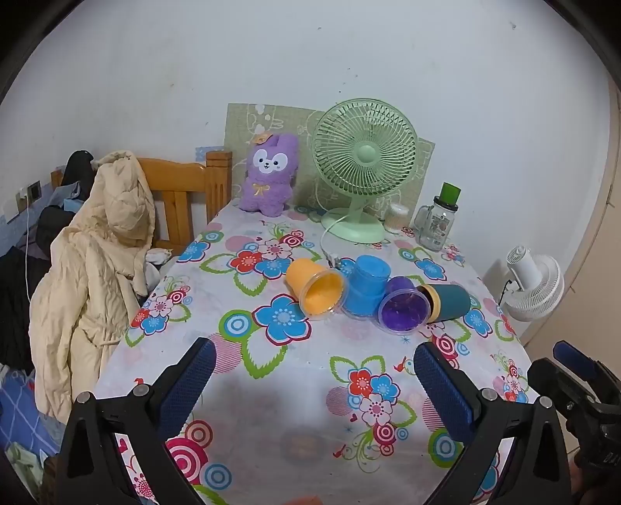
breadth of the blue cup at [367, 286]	5.9 centimeters
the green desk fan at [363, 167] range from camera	42.6 centimeters
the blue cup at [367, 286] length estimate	9.3 centimeters
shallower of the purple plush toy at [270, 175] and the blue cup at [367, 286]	the blue cup
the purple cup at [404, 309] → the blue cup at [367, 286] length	7.7 centimeters
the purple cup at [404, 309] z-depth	34.6 centimeters
